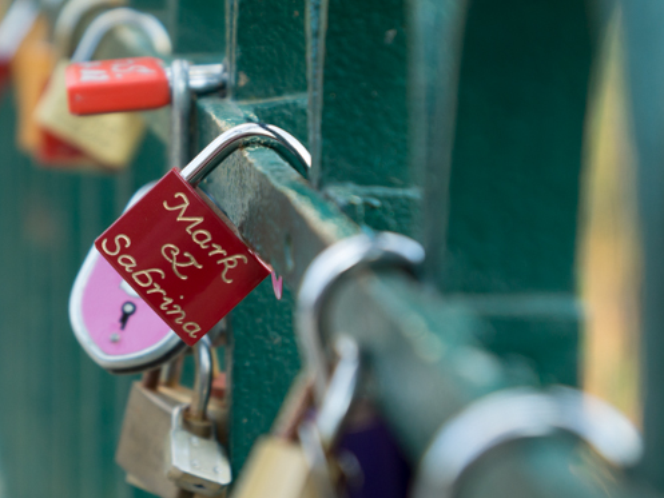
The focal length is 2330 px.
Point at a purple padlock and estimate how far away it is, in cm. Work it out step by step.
Location: (118, 318)
Opposite edges: (87, 253), (142, 370)
Apparent span = √((142 − 87)² + (370 − 253)²) = 129 px
True span ≈ 3.7 cm
Depth = focal length × true span / apparent span = 2330 × 3.7 / 129 = 66.8 cm
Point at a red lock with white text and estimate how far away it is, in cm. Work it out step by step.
Location: (191, 238)
Opposite edges: (152, 310), (259, 123)
Apparent span = √((259 − 152)² + (310 − 123)²) = 215 px
True span ≈ 5.5 cm
Depth = focal length × true span / apparent span = 2330 × 5.5 / 215 = 59.6 cm
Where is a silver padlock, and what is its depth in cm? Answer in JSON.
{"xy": [160, 430], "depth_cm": 65.5}
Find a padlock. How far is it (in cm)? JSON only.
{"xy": [358, 435], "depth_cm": 45.6}
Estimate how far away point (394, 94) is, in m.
0.58
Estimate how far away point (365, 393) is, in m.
0.48
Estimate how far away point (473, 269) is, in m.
0.47
